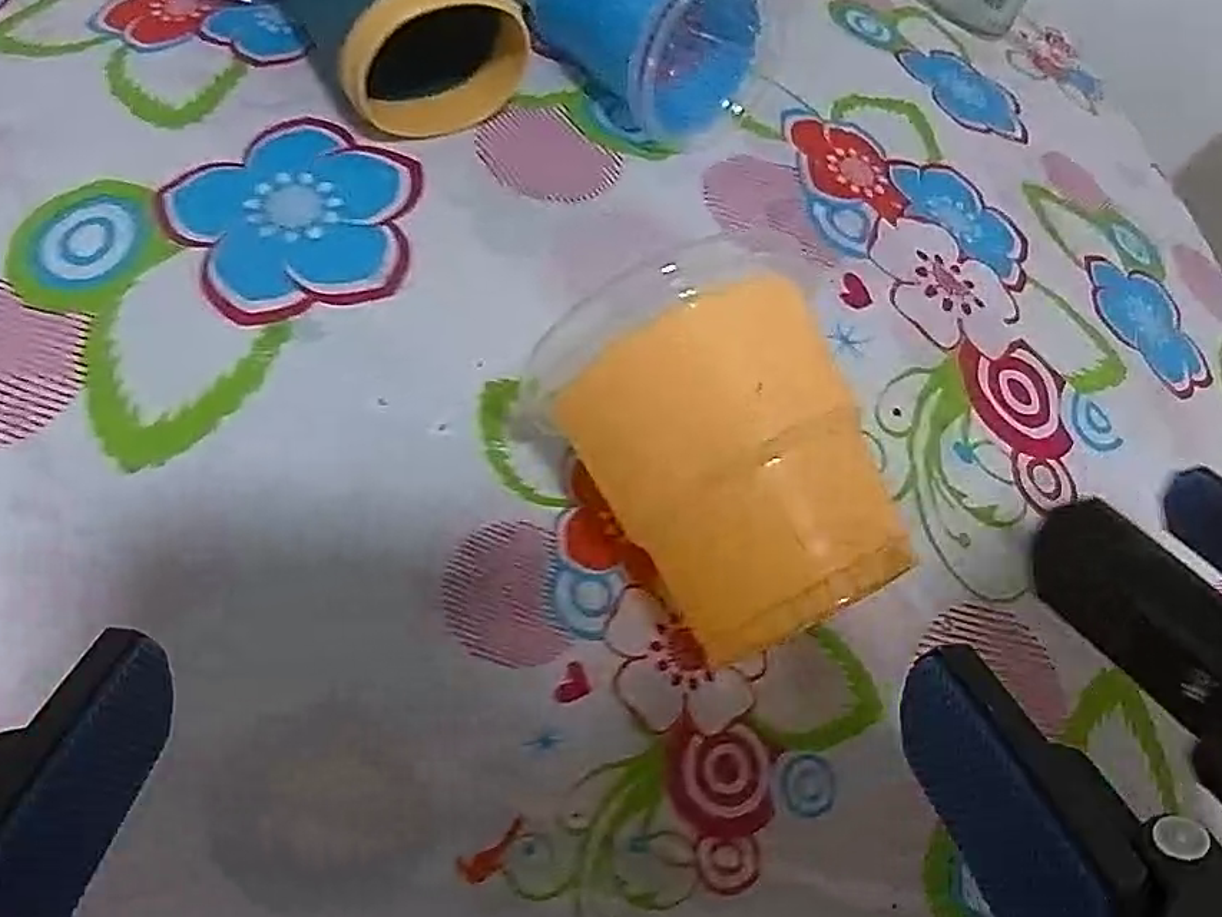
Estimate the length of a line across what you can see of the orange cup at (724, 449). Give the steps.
Actual size ≈ 5.5 cm
Edges: (617, 521), (839, 373)
Size in pixels = √((839 − 617)² + (521 − 373)²) = 267 px
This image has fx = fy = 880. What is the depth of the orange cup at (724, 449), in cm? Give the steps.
Distance = focal length × actual size / size in pixels = 880 × 5.5 / 267 = 18.1 cm
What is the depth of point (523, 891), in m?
0.163
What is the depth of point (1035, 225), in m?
0.363
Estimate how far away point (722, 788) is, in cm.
18.4
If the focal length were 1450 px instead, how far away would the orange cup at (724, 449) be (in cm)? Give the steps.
Distance = focal length × actual size / size in pixels = 1450 × 5.5 / 267 = 29.9 cm
